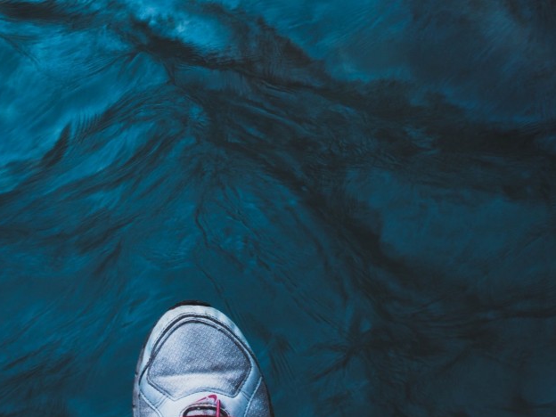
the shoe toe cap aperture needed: 7.3 cm
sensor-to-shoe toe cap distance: 64.7 cm
